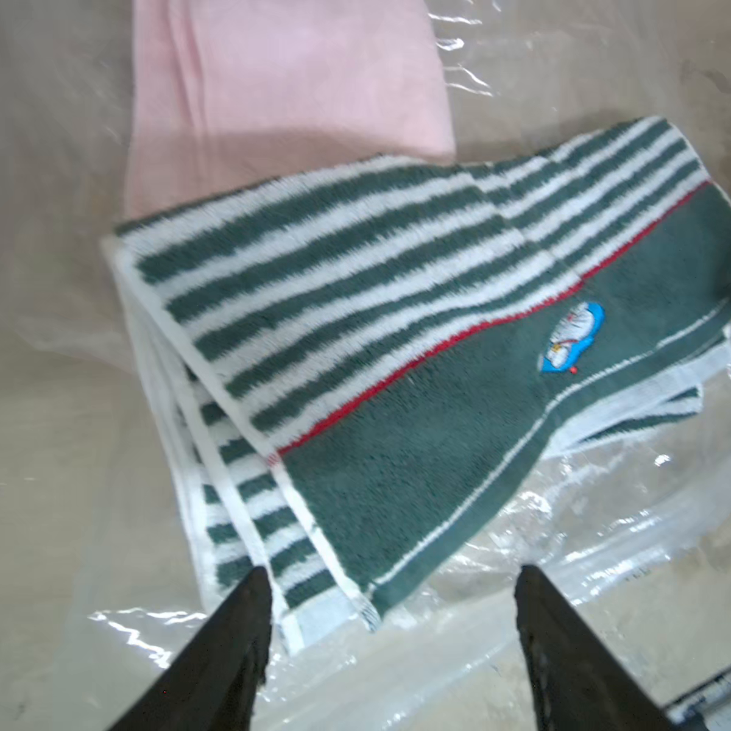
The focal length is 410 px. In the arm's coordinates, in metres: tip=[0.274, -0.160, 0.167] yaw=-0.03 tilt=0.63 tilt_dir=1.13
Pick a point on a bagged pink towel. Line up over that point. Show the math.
Bagged pink towel: at (357, 74)
Spot straight below the gripper: (349, 509)
Offset right in the picture ≈ 0.009 m
Offset up in the picture ≈ 0.207 m
Picture right, in the arm's axes = (cos(yaw), sin(yaw)) = (cos(-0.03), sin(-0.03)) = (1.000, -0.030)
Picture up, in the arm's axes = (-sin(yaw), cos(yaw)) = (0.030, 1.000)
Move = offset right · picture right + offset up · picture up = 0.009 · (1.000, -0.030) + 0.207 · (0.030, 1.000) = (0.015, 0.207) m
Goal = tip + move = (0.274, -0.160) + (0.015, 0.207) = (0.289, 0.047) m
Distance to move = √(0.015² + 0.207²) = 0.208 m
Lined up before moving (within 0.02 m)? 0.208 ≥ 0.02, so no
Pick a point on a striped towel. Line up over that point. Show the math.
Striped towel: at (401, 326)
Spot straight below the gripper: (349, 509)
Offset right in the picture ≈ 0.023 m
Offset up in the picture ≈ 0.073 m
Picture right, in the arm's axes = (cos(yaw), sin(yaw)) = (cos(-0.03), sin(-0.03)) = (1.000, -0.030)
Picture up, in the arm's axes = (-sin(yaw), cos(yaw)) = (0.030, 1.000)
Move = offset right · picture right + offset up · picture up = 0.023 · (1.000, -0.030) + 0.073 · (0.030, 1.000) = (0.025, 0.072) m
Goal = tip + move = (0.274, -0.160) + (0.025, 0.072) = (0.299, -0.088) m
Distance to move = √(0.025² + 0.072²) = 0.076 m
Lined up before moving (within 0.02 m)? 0.076 ≥ 0.02, so no
